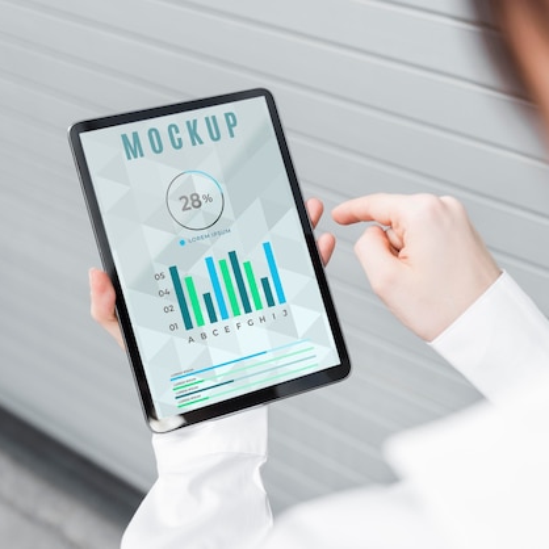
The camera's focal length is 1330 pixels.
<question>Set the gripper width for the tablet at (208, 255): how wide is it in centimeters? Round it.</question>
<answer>15</answer>
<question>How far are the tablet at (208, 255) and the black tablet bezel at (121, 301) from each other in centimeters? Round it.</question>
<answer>7</answer>
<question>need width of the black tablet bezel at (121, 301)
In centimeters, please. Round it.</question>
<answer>16</answer>
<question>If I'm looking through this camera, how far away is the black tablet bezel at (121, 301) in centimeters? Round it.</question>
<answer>99</answer>
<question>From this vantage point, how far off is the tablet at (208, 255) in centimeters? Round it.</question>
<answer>99</answer>
